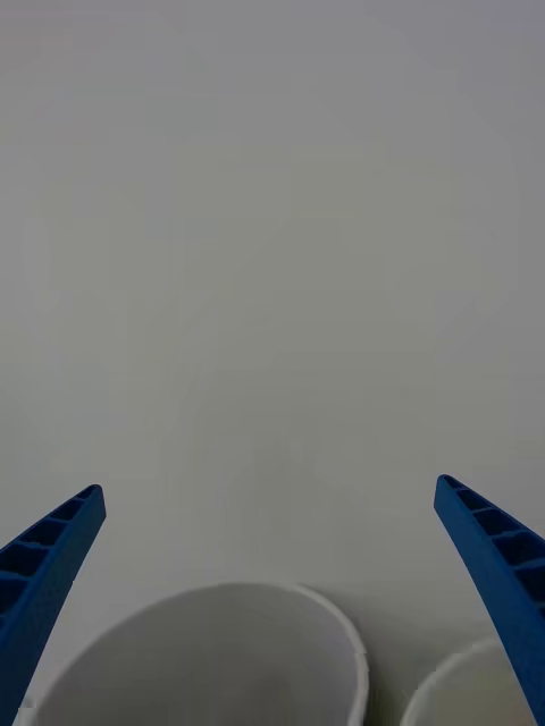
camera to the surface at column 22, row 116 distance pls
In cm, please.
42.9 centimeters
how far away is the surface at column 325, row 489 from the camera in this shot
In cm, please.
32.4 centimeters
Along the camera's optical axis, how much farther is the surface at column 44, row 464 than the surface at column 506, row 288 in cm?
17.5 centimeters
When you look at this photo, can you tell me which of the two, the surface at column 117, row 39 or the surface at column 425, row 658, is positioned farther away from the camera that took it?
the surface at column 117, row 39
How far do you reckon the surface at column 425, row 658 is from the surface at column 348, row 571 in cm?
7.6 centimeters
how far apart the surface at column 506, row 288 and the surface at column 44, row 464
In cm, please.
43.7 centimeters
